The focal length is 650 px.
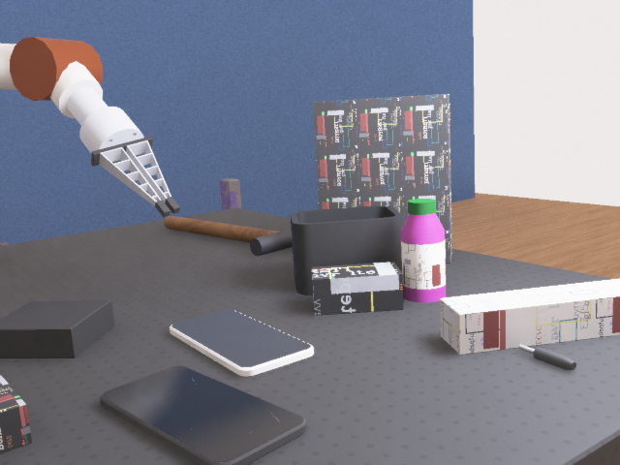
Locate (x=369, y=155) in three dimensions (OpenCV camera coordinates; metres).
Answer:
(0.078, -0.101, 0.856)

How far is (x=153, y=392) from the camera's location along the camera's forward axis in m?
0.500

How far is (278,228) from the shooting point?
3.852 feet

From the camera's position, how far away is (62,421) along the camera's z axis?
1.572ft

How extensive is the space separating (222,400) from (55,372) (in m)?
0.184

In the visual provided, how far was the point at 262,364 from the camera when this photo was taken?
1.779 ft

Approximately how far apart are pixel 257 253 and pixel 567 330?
0.501m

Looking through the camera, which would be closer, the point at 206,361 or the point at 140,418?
the point at 140,418

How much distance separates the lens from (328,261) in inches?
29.40

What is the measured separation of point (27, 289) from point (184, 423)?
503 millimetres

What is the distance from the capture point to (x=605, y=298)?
1.869ft

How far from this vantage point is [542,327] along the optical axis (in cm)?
56.5

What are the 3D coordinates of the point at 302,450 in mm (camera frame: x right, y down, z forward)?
(-5, 140, 419)

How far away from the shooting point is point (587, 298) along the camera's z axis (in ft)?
1.862

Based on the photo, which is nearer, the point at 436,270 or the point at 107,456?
the point at 107,456

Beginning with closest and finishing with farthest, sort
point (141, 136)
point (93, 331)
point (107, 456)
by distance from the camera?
point (107, 456), point (93, 331), point (141, 136)

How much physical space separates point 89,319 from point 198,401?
205 millimetres
